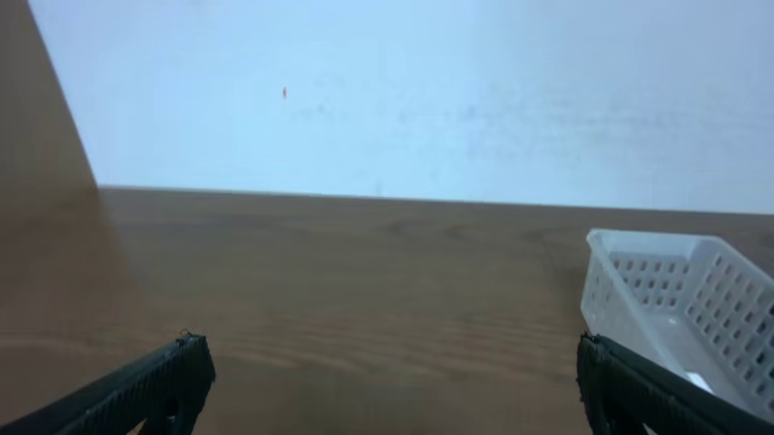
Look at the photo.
> Does the white basket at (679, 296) appear on the left or right relative to the tool tip?
right
> By how much should the gripper move forward to bring its tips level with the white basket in centimetres? Leave out the unit.
25
